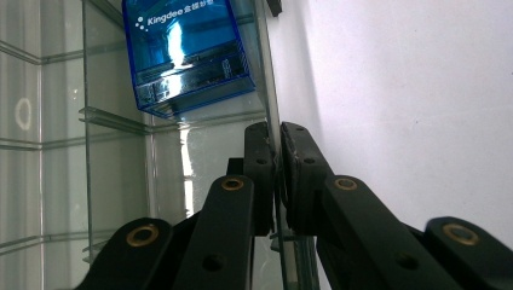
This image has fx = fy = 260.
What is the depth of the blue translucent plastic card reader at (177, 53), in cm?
11.1
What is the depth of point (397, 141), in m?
0.11
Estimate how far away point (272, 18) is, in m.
0.13
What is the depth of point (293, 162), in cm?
7.9
